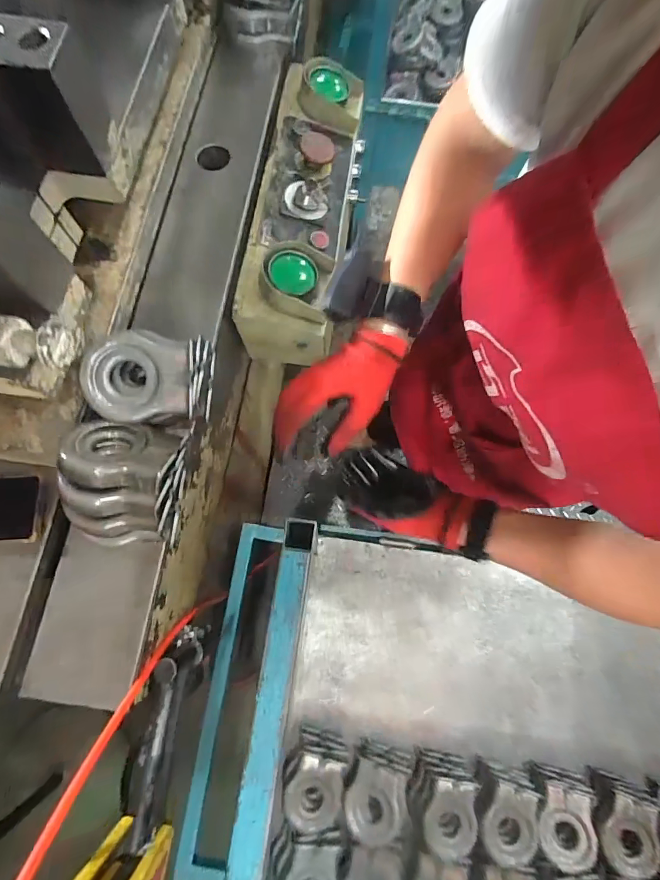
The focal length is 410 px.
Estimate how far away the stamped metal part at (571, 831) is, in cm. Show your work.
Edges: (563, 780), (571, 875)
Actual size ≈ 16.4 cm
Apparent size = sqrt((571 - 563)^2 + (875 - 780)^2) = 95 px
Depth = focal length * actual size / apparent size = 410 * 16.4 / 95 = 70.8 cm
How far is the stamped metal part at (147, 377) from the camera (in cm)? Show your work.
Edges: (79, 377), (212, 377)
Actual size ≈ 15.7 cm
Apparent size = 212 - 79 = 133 px
Depth = focal length * actual size / apparent size = 410 * 15.7 / 133 = 48.4 cm
